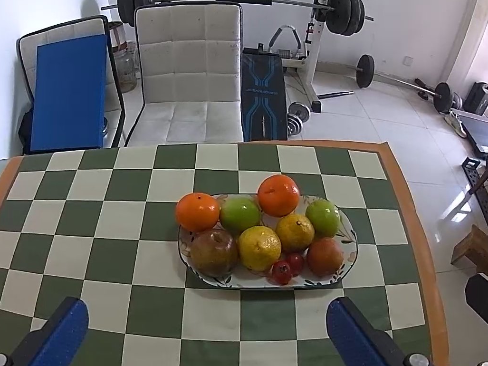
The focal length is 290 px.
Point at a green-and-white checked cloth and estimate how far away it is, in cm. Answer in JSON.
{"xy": [155, 341], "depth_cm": 36.8}
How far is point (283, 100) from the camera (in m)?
1.56
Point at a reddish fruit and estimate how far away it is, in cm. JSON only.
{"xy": [325, 255], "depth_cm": 37.0}
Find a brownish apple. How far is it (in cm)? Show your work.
Pixel: (213, 253)
Endpoints: (188, 254), (238, 254)
Apparent size = 238 - 188 = 50 px
Actual size ≈ 6.6 cm
Distance from the camera = focal length * actual size / apparent size = 290 * 6.6 / 50 = 38.3 cm
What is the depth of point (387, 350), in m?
0.07
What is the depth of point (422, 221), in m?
1.29
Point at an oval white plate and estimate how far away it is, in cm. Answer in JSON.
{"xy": [349, 259], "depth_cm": 40.2}
